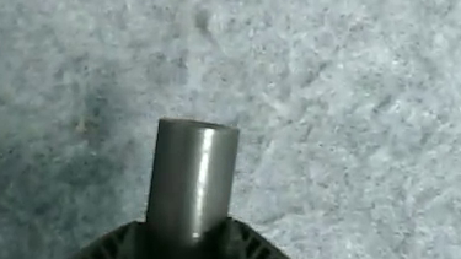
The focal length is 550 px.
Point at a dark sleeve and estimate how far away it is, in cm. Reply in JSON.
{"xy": [193, 177], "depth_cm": 12.3}
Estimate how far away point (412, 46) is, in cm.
21.4
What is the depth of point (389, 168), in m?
0.196
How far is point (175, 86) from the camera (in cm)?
19.3
